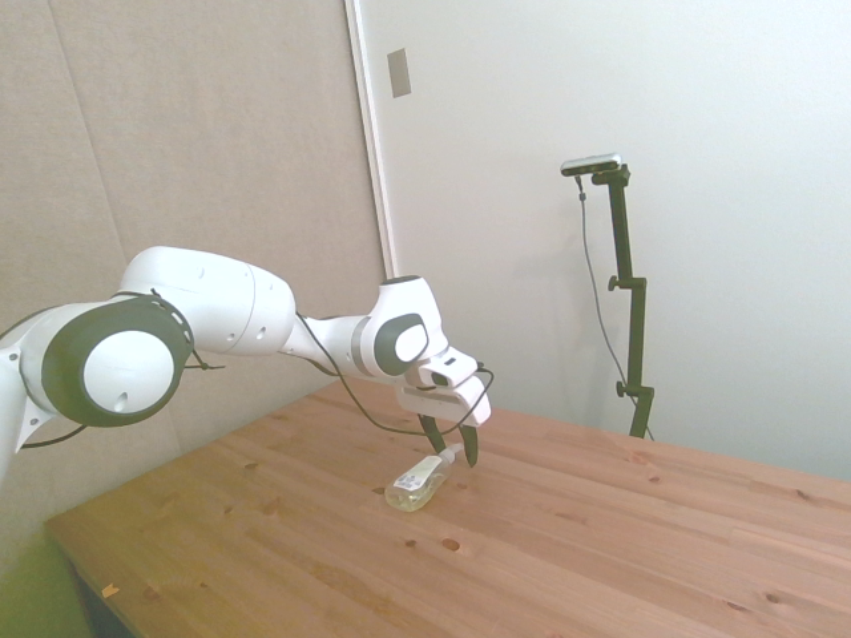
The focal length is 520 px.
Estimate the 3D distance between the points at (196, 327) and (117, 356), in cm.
11.5
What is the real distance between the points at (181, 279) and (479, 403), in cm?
48.1
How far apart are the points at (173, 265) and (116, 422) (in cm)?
16.3
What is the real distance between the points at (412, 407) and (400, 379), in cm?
5.7
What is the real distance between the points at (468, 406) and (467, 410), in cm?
1.6
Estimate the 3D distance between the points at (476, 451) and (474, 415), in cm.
10.7
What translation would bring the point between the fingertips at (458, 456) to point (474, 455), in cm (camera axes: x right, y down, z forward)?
2.4, -1.5, -4.8
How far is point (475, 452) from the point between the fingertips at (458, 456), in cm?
5.7
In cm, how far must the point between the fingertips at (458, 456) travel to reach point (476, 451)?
5.7
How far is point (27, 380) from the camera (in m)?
0.435
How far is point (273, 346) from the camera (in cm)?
60.2
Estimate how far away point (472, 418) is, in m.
0.827
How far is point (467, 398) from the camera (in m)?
0.811
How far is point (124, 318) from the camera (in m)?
0.431
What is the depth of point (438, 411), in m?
0.888
